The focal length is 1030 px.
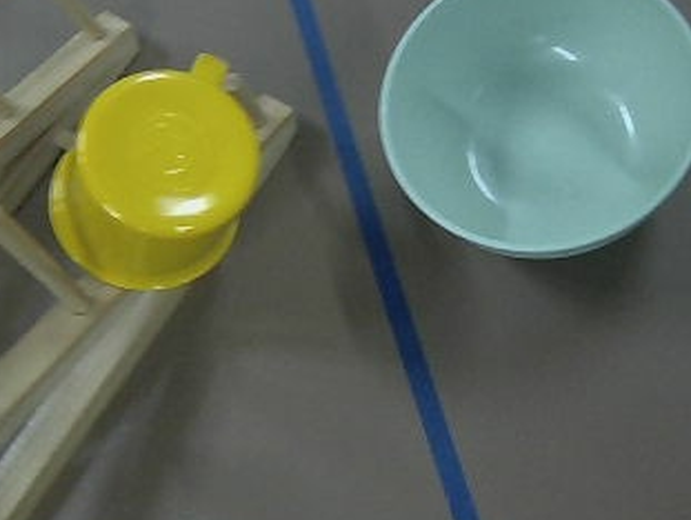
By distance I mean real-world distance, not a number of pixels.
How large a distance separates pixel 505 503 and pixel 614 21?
0.688ft

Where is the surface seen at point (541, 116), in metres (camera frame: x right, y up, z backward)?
(0.089, 0.065, -0.462)

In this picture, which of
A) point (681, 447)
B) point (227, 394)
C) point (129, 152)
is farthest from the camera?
point (227, 394)

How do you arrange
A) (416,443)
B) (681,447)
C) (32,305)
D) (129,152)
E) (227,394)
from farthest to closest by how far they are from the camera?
(32,305) → (227,394) → (416,443) → (681,447) → (129,152)

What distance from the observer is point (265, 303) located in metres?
0.476

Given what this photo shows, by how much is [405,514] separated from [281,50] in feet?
0.774

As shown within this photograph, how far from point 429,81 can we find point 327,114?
0.072 metres

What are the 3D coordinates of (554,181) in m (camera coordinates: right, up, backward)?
(0.093, 0.035, -0.453)

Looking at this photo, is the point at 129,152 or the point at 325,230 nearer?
the point at 129,152

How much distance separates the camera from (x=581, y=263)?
1.463 feet

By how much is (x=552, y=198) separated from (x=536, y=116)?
0.132ft

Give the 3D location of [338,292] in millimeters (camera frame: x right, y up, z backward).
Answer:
(-3, -14, -469)

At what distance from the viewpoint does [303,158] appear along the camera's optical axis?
0.497 meters

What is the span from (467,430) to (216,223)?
0.138m

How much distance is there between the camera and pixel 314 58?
515 mm

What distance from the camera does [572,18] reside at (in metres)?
0.446

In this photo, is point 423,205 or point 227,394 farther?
point 227,394

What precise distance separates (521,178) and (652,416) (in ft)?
0.392

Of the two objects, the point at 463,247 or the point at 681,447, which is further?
the point at 463,247

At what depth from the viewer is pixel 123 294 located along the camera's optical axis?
44.2 centimetres

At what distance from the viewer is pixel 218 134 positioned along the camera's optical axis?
0.391 metres

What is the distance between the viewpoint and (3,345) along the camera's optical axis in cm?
50.2

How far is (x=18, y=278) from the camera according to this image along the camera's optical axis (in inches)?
20.14
